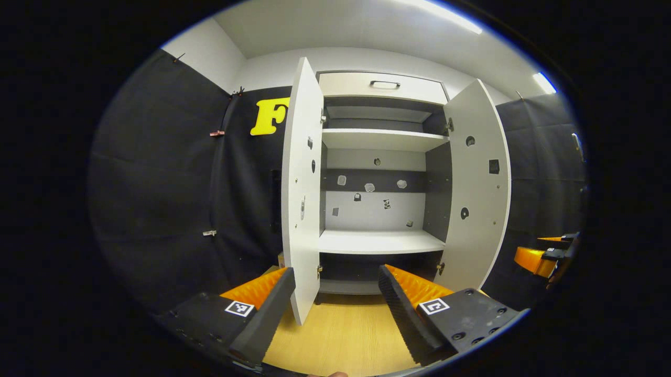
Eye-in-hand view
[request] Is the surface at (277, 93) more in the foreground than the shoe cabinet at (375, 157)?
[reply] No
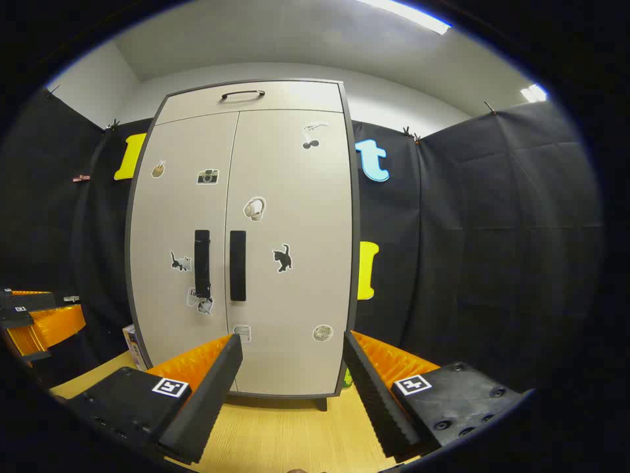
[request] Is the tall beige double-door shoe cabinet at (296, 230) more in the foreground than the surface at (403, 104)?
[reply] Yes
